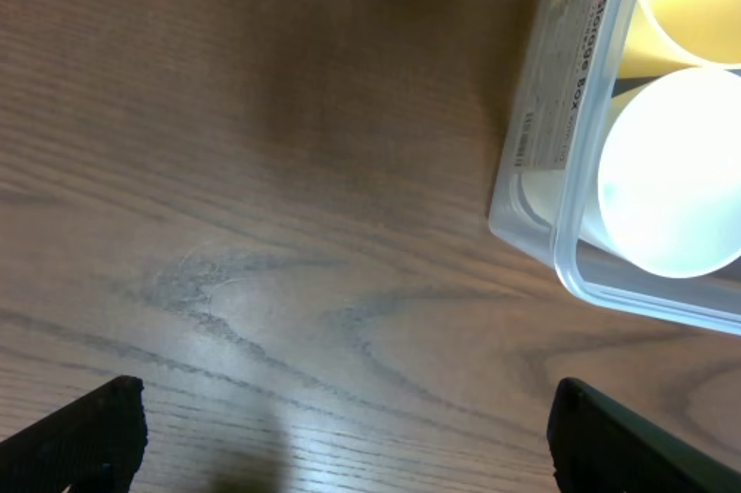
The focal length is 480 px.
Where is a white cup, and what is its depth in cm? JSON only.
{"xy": [685, 187], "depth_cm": 18.5}
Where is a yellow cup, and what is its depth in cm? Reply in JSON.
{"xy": [718, 18], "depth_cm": 19.2}
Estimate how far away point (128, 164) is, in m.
0.241
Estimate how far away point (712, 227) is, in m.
0.182
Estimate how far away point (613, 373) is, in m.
0.286
